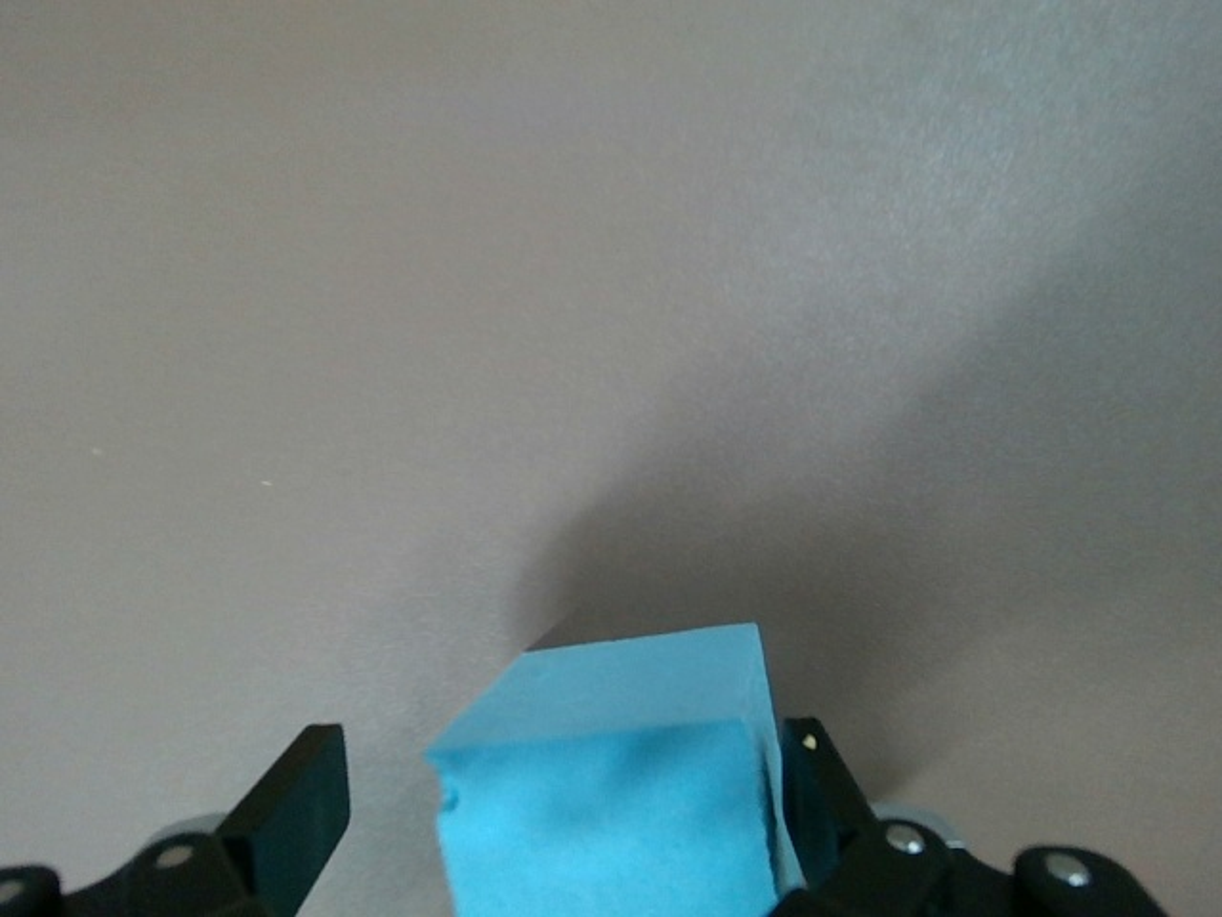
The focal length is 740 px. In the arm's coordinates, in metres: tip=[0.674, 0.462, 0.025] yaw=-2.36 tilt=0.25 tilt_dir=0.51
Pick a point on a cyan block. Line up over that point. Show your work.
Cyan block: at (619, 784)
Spot straight below the gripper: (566, 731)
Error right in the image ≈ 0.019 m
Error up in the image ≈ 0.006 m (measured parallel to the ground, though from here the point appears below the landing spot)
Image right, in the arm's axes = (cos(yaw), sin(yaw)) = (cos(-2.36), sin(-2.36)) = (-0.710, -0.704)
Image up, in the arm's axes = (-sin(yaw), cos(yaw)) = (0.704, -0.710)
Move = error right × image right + error up × image up = 0.019 × (-0.710, -0.704) + 0.006 × (0.704, -0.710) = (-0.009, -0.018) m
Target = tip + move = (0.674, 0.462) + (-0.009, -0.018) = (0.665, 0.444) m
Distance to move = √((-0.009)² + (-0.018)²) = 0.02012 m
Lined up before moving (within 0.02 m)? 0.02012 ≥ 0.02, so no
